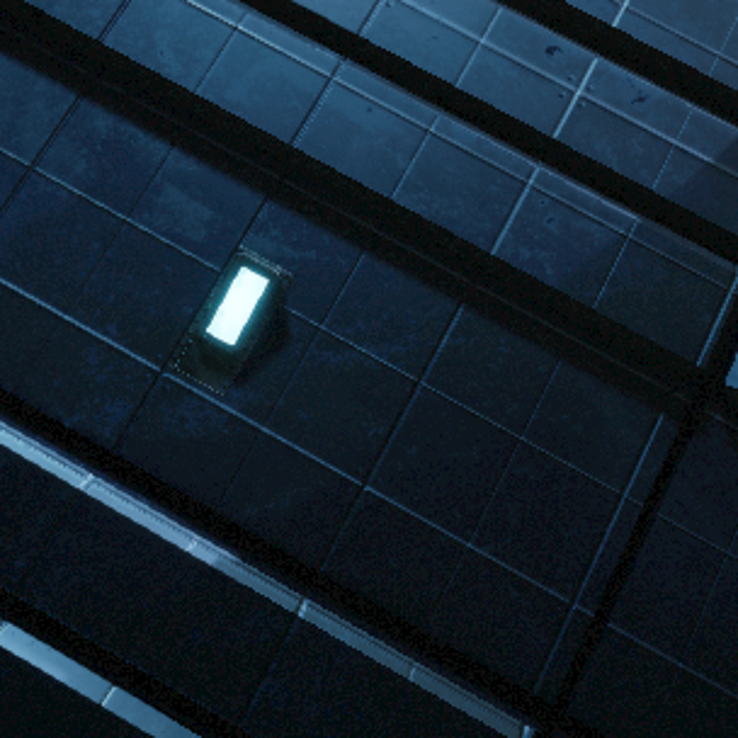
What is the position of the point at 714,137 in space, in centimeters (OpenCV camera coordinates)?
(238, -160, 506)

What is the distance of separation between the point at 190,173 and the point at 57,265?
1066mm

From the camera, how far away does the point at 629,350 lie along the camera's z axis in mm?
5163

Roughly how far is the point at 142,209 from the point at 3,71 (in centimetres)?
141

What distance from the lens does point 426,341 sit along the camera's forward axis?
5201mm

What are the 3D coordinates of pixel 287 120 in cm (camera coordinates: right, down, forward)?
(-54, -168, 505)

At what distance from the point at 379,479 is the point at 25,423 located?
236 centimetres

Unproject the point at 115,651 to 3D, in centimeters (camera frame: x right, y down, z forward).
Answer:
(-147, 160, 490)

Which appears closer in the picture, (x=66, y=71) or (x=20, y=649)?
(x=20, y=649)

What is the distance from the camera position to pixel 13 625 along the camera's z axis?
4985 mm

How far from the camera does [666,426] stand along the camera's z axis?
17.0 feet

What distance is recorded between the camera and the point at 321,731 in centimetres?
488

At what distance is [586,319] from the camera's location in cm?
507

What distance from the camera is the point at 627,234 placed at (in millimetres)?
5025

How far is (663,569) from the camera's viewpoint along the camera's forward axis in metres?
5.14

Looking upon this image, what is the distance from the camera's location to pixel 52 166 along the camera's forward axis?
524 cm

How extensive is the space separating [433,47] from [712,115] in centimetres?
200

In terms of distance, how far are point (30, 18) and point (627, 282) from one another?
14.6 ft

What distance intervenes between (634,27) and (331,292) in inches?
111

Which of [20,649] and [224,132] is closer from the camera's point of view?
[20,649]
